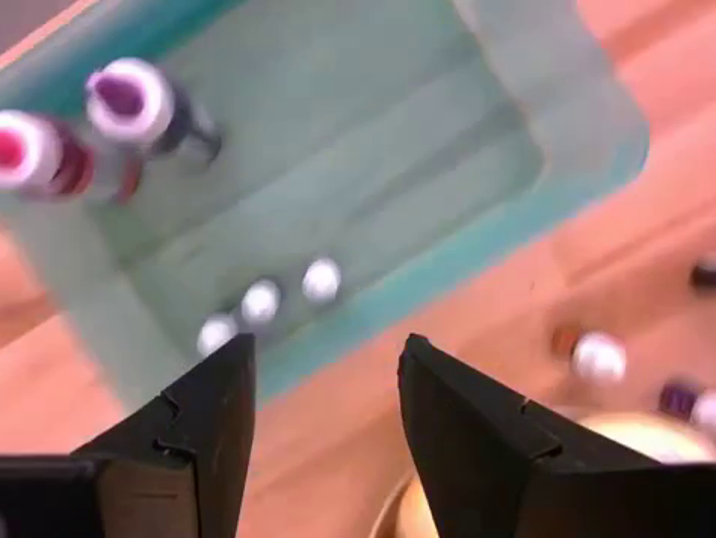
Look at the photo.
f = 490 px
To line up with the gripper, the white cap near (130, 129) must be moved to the right in this image.
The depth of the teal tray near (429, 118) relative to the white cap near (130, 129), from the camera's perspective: farther.
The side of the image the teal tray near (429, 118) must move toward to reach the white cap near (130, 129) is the left.
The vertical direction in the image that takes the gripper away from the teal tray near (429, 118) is down.
